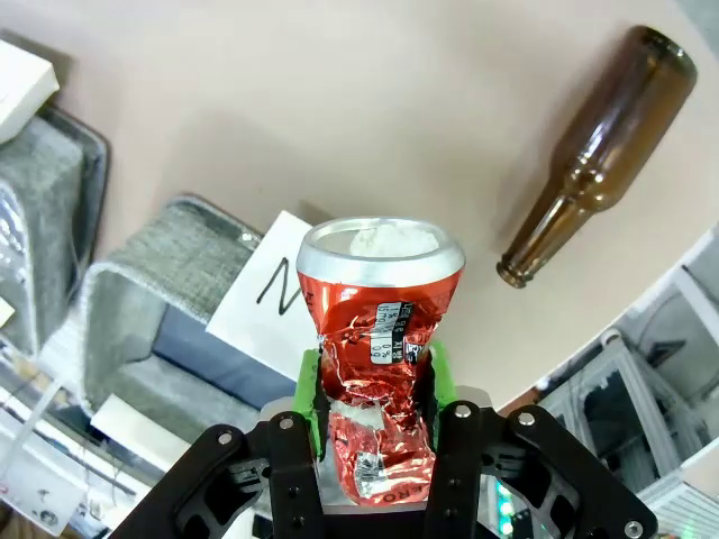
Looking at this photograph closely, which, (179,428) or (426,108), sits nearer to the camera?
(426,108)

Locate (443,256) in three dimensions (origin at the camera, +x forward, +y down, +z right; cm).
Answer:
(11.2, -0.6, 2.3)

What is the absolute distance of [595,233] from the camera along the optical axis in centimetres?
27.5

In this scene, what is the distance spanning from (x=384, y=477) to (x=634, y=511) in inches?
3.32

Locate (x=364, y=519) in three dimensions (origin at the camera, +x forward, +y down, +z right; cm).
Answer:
(8.0, 5.4, 0.1)

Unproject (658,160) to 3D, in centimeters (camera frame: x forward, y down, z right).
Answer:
(23.6, -8.6, 22.1)

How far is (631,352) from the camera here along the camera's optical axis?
45.29 inches

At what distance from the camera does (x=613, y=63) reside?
207 mm

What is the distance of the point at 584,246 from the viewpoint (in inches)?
11.13

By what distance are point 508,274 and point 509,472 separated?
18.6 centimetres

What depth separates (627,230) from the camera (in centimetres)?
27.0

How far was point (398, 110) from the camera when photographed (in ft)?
0.810

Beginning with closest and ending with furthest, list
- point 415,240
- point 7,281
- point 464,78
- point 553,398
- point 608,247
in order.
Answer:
point 415,240 → point 464,78 → point 608,247 → point 7,281 → point 553,398

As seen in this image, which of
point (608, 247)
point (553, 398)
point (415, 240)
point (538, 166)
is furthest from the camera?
point (553, 398)

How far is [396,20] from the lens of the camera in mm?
215

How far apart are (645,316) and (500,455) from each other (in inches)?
50.76

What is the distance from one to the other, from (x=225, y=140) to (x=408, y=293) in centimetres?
21.6

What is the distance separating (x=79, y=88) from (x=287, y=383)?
13.07 inches

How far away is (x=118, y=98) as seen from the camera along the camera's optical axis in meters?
0.253

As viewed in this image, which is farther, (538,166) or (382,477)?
(538,166)

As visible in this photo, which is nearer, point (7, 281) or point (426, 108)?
point (426, 108)

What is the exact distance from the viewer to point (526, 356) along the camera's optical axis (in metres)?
0.348

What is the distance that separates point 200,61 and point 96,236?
19.3cm
